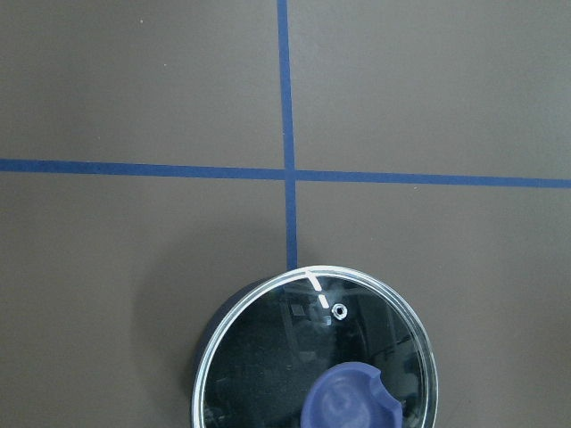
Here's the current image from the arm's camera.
- From the camera, how far is pixel (481, 361) (centimeters)? Leave out the unit.
= 42.0
- Quick one: depth of pixel (217, 168) (centimeters)? Leave out the unit.
= 36.9
- How far are pixel (401, 166) and pixel (230, 93) from each other (centimeters)? Leave out the unit.
= 18.4
